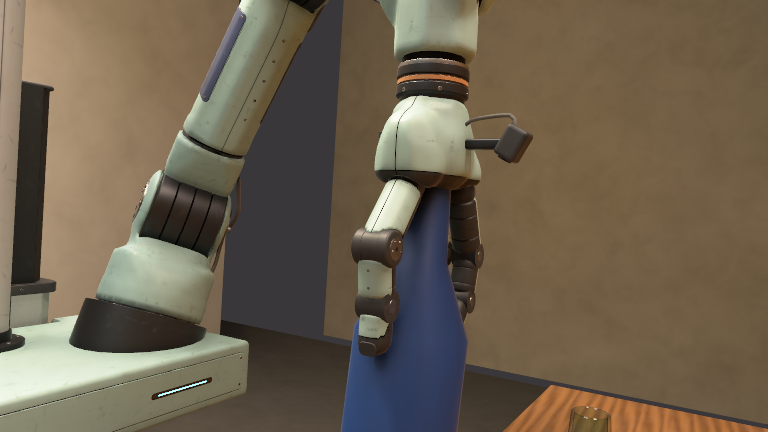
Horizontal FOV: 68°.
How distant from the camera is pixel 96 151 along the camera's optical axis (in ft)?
9.957

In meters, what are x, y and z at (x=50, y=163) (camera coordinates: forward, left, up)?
(2.829, 1.646, 0.259)

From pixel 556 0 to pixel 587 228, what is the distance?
167.0 cm

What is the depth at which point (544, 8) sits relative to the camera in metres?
4.211

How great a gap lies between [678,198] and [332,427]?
262.2cm

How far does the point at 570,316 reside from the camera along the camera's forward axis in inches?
160.53

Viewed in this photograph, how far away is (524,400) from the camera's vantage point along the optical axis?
12.009ft

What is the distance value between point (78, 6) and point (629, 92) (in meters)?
3.384

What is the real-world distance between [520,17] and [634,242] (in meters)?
1.847

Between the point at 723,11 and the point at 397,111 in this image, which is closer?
the point at 397,111

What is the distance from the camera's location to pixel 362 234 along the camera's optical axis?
404 millimetres

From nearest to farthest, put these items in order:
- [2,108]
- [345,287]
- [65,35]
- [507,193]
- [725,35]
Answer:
1. [2,108]
2. [65,35]
3. [725,35]
4. [507,193]
5. [345,287]

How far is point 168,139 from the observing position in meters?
3.427

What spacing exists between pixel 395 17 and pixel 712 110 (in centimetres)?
384.5

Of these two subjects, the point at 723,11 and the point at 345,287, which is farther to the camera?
the point at 345,287

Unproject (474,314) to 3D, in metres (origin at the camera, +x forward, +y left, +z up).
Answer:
(4.436, -0.700, -0.762)

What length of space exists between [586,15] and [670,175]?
1.272m

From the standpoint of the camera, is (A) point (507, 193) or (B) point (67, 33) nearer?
(B) point (67, 33)

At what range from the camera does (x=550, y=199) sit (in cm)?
416.3

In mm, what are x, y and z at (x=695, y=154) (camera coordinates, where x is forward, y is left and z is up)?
(3706, -2014, 398)

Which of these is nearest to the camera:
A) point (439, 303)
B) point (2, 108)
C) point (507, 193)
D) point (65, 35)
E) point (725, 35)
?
point (439, 303)

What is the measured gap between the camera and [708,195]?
366.6cm

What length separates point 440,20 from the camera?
0.441m
